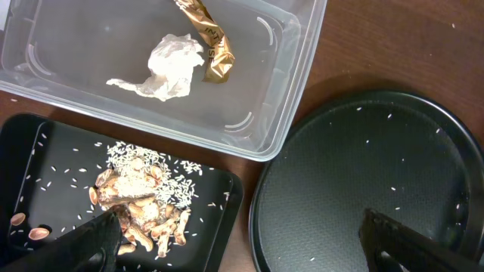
**Question:** What move do the gripper fingers need, in their own frame, to reach the white tissue at pixel [174, 60]?
**Answer:** 73 mm to the left / 31 mm up / 200 mm forward

**Question:** How far to the side of the end effector does the black tray at pixel [53, 206] lie?
**Answer:** 239 mm to the left

**Question:** Please find the distance between the brown-gold wrapper at pixel [221, 56] and the gripper's fingertips.
**Answer:** 230 mm

**Question:** Teleop check — nudging the hand 200 mm forward, would it still be short of the black tray at pixel [53, 206]?
**Answer:** no

